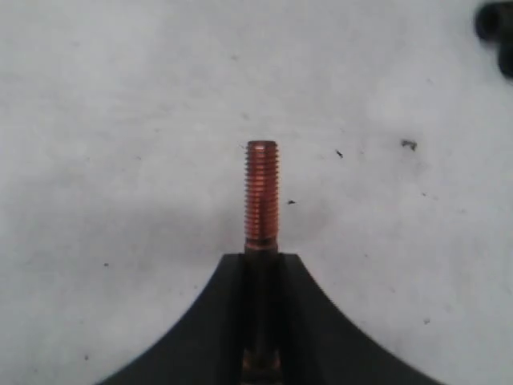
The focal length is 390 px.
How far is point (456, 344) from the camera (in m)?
0.20
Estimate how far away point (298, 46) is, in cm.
17.0
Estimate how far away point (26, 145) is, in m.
0.14
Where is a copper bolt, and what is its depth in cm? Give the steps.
Position in the image: (262, 151)
Edge pixels: (261, 140), (261, 250)
Span in the image = 250 - 140 = 110 px
True span ≈ 2.9 cm
Distance = focal length × true span / span in the image = 390 × 2.9 / 110 = 10.3 cm
